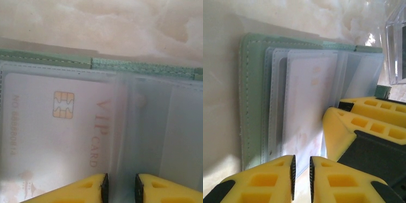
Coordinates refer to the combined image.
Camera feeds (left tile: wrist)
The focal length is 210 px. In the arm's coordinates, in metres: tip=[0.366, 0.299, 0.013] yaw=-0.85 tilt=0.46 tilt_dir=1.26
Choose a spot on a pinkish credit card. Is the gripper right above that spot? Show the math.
Pinkish credit card: pixel (52, 134)
Where the gripper would land: (123, 184)
Error right in the picture ≈ -0.031 m
Error up in the picture ≈ 0.022 m
Picture right, in the arm's axes = (cos(yaw), sin(yaw)) = (cos(-0.85), sin(-0.85)) = (0.660, -0.751)
Picture up, in the arm's axes = (-sin(yaw), cos(yaw)) = (0.751, 0.660)
Move = error right × picture right + error up × picture up = -0.031 × (0.660, -0.751) + 0.022 × (0.751, 0.660) = (-0.004, 0.038) m
Target = tip + move = (0.366, 0.299) + (-0.004, 0.038) = (0.362, 0.337) m
Length of the move = √((-0.004)² + 0.038²) = 0.038 m
Lined up (within 0.02 m)? 0.038 ≥ 0.02, so no
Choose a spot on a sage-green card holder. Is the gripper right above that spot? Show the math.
Sage-green card holder: pixel (30, 58)
Where the gripper would land: (123, 184)
Error right in the picture ≈ -0.045 m
Error up in the picture ≈ 0.057 m
Picture right, in the arm's axes = (cos(yaw), sin(yaw)) = (cos(-0.85), sin(-0.85)) = (0.660, -0.751)
Picture up, in the arm's axes = (-sin(yaw), cos(yaw)) = (0.751, 0.660)
Move = error right × picture right + error up × picture up = -0.045 × (0.660, -0.751) + 0.057 × (0.751, 0.660) = (0.013, 0.071) m
Target = tip + move = (0.366, 0.299) + (0.013, 0.071) = (0.379, 0.370) m
Length of the move = √(0.013² + 0.071²) = 0.072 m
Lined up (within 0.02 m)? 0.072 ≥ 0.02, so no
